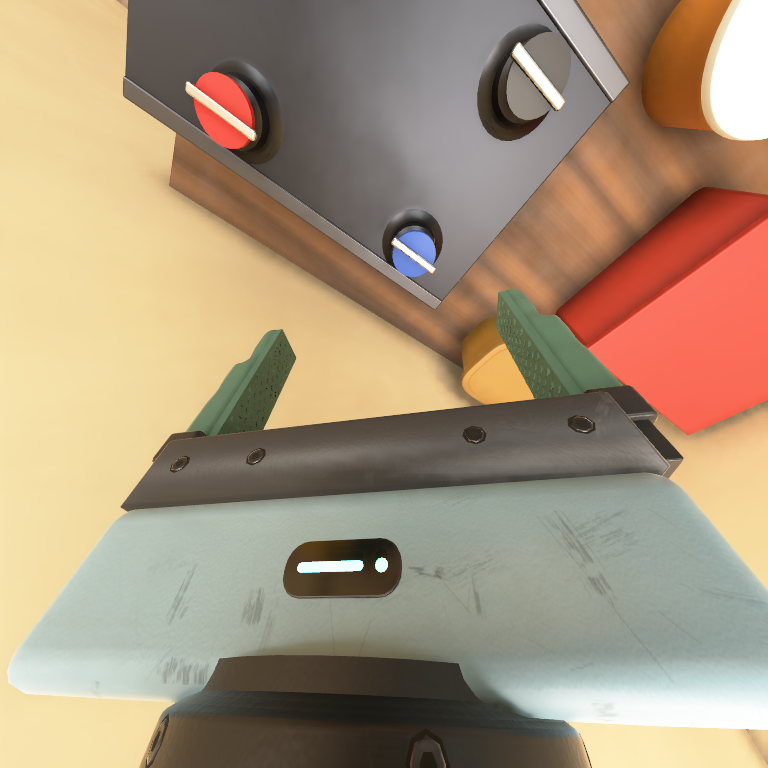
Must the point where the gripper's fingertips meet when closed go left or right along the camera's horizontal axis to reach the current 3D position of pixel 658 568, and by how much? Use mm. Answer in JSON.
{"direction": "right", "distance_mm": 34}

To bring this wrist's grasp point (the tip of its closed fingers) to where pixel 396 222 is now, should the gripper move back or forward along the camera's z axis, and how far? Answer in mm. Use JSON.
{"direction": "forward", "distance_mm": 138}

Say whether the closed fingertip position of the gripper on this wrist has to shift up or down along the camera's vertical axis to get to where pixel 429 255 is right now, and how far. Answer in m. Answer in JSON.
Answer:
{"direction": "up", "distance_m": 0.094}

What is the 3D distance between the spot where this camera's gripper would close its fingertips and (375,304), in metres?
0.26

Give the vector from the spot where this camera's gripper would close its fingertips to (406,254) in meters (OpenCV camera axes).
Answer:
(0.020, -0.094, 0.119)

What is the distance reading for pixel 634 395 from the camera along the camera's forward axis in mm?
72

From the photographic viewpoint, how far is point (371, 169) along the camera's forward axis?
0.26 m

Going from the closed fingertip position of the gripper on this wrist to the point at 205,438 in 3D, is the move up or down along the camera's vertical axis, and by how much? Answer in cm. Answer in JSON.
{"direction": "down", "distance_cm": 4.4}

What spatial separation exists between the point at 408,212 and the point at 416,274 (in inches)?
2.45

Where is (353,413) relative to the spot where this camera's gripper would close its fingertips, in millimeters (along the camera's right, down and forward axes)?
(-29, 56, 97)

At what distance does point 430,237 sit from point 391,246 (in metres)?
0.04

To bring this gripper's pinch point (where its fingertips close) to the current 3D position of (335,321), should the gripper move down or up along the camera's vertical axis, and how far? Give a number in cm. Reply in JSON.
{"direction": "up", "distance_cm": 4.3}

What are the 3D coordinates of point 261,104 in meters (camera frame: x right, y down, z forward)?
(-0.098, -0.224, 0.226)

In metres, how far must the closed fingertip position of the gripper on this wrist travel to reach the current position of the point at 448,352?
0.31

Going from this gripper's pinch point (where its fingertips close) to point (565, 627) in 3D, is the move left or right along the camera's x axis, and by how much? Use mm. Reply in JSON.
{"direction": "right", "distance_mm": 20}

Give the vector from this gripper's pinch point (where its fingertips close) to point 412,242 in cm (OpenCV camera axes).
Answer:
(2.5, -10.3, 11.5)

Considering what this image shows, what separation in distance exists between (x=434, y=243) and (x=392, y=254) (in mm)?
43

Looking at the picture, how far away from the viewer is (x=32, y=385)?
0.13 m

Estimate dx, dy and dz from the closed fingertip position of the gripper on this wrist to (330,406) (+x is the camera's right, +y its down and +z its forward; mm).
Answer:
(-47, 49, 87)

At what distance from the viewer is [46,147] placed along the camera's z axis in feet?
0.79
